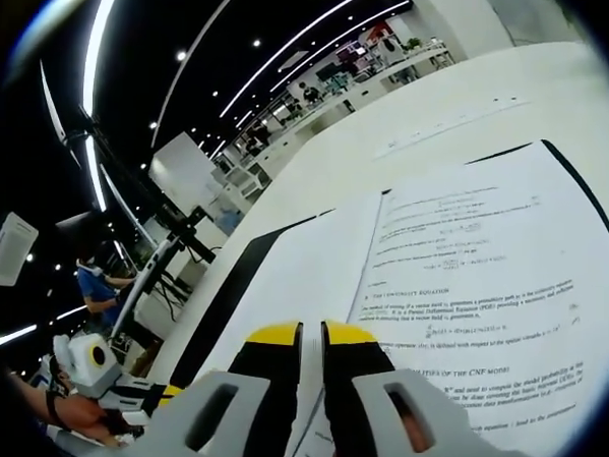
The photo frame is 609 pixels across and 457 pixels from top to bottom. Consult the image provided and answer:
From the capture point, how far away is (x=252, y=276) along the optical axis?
11.90 inches

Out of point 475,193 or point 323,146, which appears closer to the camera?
point 475,193

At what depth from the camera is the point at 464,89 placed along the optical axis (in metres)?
0.28

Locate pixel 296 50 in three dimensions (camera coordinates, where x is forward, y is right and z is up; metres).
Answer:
(4.318, -0.233, 4.786)

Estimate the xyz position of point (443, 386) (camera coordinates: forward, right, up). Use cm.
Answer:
(6.1, 6.2, -7.1)

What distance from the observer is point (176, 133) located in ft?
13.32

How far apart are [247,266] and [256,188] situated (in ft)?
9.54

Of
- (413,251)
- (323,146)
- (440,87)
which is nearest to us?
(413,251)

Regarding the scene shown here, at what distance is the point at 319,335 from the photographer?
13.8 cm

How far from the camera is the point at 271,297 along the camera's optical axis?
0.727 feet

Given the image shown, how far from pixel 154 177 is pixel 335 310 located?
5.52 meters

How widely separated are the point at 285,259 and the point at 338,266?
99 millimetres

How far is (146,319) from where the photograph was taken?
48.22 inches

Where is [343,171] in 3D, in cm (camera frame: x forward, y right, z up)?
(36.6, 6.8, 10.0)

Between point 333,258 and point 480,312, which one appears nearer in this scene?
point 480,312

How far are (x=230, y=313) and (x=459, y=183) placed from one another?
0.30 metres

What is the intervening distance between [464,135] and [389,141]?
0.15 m

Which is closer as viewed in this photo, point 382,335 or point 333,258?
point 382,335

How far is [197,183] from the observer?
4019mm

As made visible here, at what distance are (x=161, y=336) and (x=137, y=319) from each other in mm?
237

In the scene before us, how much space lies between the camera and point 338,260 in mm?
190

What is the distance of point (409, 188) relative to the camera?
186 mm

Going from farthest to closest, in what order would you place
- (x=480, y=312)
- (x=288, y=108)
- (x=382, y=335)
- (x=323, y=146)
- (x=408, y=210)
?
(x=288, y=108)
(x=323, y=146)
(x=408, y=210)
(x=382, y=335)
(x=480, y=312)
